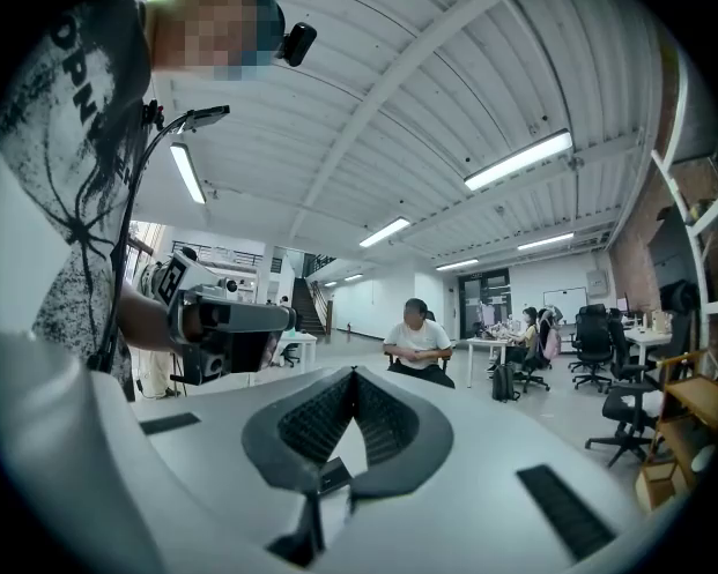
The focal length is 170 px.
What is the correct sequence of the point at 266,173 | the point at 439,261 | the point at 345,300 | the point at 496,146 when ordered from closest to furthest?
1. the point at 496,146
2. the point at 266,173
3. the point at 439,261
4. the point at 345,300

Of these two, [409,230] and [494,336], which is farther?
[409,230]

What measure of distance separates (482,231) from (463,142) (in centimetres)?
237.4

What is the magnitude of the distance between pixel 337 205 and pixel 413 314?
7.326 ft

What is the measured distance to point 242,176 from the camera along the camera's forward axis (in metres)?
1.976

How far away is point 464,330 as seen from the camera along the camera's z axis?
5308 mm

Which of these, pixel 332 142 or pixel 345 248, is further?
pixel 345 248

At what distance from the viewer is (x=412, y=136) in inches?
56.59

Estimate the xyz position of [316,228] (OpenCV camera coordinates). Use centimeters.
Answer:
(-93.4, -128.7, 362.9)

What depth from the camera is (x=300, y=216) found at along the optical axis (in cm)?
286.8

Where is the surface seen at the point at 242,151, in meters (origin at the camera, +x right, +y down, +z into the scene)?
(-1.438, -1.658, 1.564)

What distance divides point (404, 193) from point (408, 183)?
22.9 cm

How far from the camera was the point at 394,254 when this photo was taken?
16.076 ft

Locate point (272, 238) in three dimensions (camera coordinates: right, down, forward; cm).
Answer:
(-203.0, -113.1, 374.8)

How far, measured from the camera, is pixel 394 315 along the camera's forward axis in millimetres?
5128

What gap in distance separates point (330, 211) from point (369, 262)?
7.617ft

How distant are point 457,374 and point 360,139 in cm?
392.8

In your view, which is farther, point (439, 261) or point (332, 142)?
point (439, 261)

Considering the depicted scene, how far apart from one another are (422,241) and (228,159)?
406.1cm

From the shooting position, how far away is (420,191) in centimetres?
229.4

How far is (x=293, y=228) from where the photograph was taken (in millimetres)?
3328

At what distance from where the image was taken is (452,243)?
3915 mm

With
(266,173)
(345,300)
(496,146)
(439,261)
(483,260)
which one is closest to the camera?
(496,146)
